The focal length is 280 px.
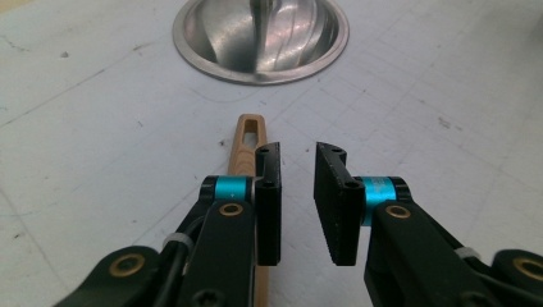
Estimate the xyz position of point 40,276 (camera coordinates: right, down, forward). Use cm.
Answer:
(-10.6, 5.7, 12.7)

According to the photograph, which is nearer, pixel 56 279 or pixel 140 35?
pixel 56 279

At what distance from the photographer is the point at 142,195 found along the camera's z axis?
0.15 metres

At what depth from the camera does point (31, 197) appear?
148mm

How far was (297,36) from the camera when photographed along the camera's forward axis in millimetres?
223

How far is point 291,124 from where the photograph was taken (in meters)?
0.18

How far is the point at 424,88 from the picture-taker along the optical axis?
203 millimetres

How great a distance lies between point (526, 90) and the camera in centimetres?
20.5

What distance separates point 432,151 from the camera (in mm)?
172

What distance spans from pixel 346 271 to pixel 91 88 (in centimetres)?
20.2

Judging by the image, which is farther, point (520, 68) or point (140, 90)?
point (520, 68)

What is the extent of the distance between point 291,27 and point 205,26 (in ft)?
0.23

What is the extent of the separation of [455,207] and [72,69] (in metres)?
0.27

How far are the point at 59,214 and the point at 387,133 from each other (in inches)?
7.65

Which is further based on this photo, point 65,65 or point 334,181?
point 65,65

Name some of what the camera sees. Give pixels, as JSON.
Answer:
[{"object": "light wooden handle", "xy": [246, 145]}]

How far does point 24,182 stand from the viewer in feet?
0.50

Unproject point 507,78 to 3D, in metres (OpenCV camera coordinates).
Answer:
(0.183, -0.057, 0.212)
